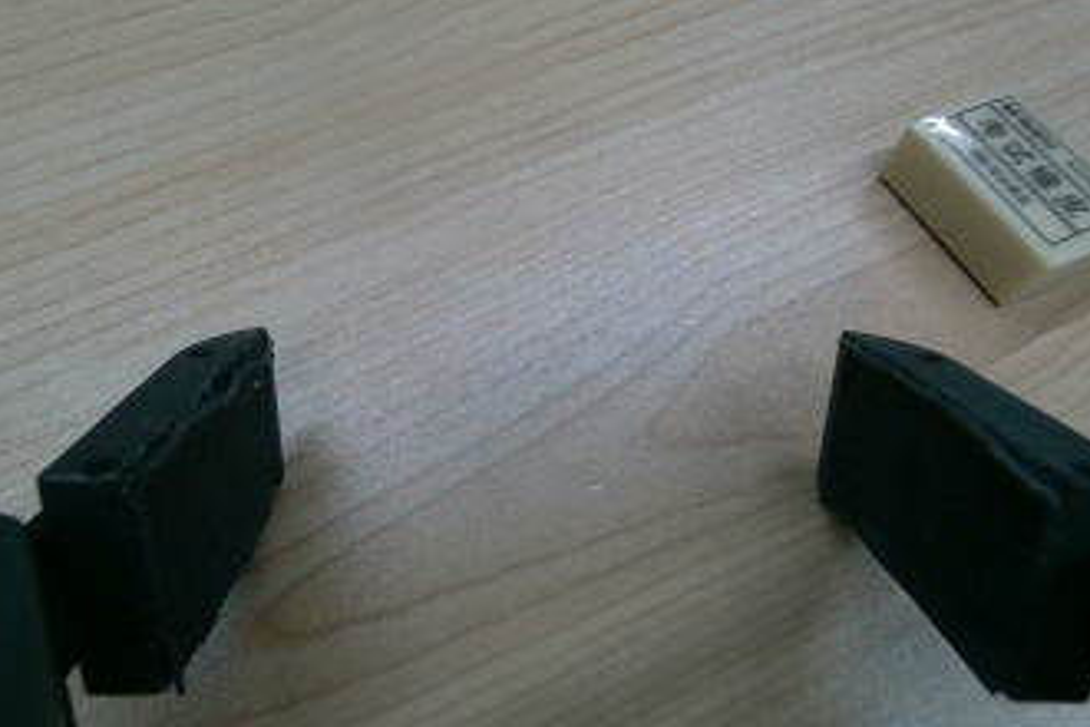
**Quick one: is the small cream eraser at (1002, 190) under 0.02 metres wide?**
no

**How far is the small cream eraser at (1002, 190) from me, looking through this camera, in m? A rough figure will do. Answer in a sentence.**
The camera sees the small cream eraser at (1002, 190) at a depth of 0.11 metres.

